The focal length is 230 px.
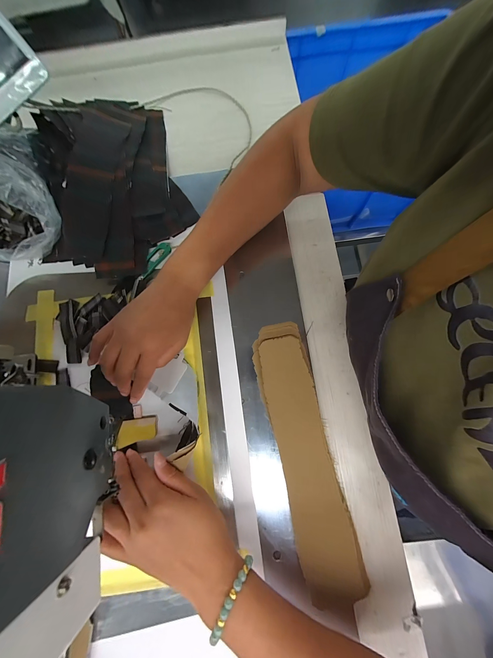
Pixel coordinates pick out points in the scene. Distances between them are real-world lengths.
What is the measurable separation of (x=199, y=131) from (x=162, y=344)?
38.9 centimetres

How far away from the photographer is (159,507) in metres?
0.22

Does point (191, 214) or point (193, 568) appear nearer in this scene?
point (193, 568)

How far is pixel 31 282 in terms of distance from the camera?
1.149 feet

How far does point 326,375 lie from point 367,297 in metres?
0.13

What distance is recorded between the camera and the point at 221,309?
1.088ft

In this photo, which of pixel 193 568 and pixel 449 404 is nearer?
pixel 449 404

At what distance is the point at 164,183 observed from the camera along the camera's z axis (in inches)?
14.66

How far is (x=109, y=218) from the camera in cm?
32.8

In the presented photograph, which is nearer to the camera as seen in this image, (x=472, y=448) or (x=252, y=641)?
(x=472, y=448)

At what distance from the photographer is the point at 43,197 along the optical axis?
0.33 m

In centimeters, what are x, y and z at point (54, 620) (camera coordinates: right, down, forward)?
(-10.7, 16.3, 13.1)

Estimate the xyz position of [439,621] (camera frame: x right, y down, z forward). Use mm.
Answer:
(450, 682, 549)

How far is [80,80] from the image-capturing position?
473 mm

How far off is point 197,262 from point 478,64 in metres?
0.25

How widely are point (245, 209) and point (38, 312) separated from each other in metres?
0.33

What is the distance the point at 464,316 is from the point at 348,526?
25.1 cm

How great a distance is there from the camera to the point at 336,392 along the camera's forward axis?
0.31 metres

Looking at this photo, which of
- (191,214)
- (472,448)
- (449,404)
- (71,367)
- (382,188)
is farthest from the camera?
(191,214)

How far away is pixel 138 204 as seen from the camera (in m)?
0.34

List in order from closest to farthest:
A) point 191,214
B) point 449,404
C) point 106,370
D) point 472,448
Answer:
point 472,448 < point 449,404 < point 106,370 < point 191,214

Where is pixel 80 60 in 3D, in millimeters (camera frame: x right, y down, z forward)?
(-338, -545, 478)

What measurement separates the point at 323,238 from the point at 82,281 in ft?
1.21
